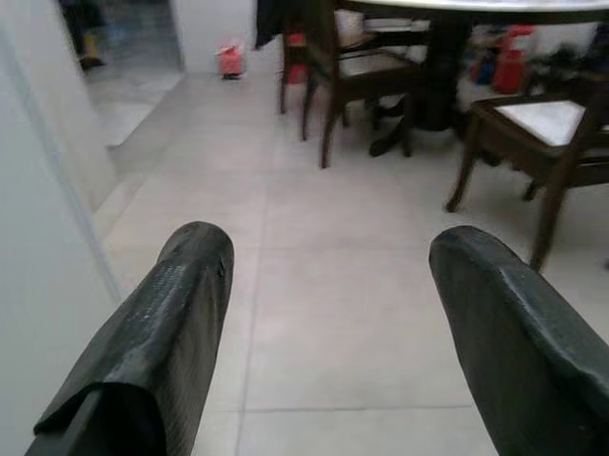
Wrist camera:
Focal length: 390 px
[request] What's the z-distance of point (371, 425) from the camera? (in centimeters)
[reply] 82.8 cm
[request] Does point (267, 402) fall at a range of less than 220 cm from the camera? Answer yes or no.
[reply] yes
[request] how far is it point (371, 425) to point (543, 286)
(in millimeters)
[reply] 864 mm
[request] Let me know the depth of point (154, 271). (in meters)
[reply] 0.080 m
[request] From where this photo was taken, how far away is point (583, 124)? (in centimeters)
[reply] 87.4 cm
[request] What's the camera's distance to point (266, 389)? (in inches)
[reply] 34.9 in
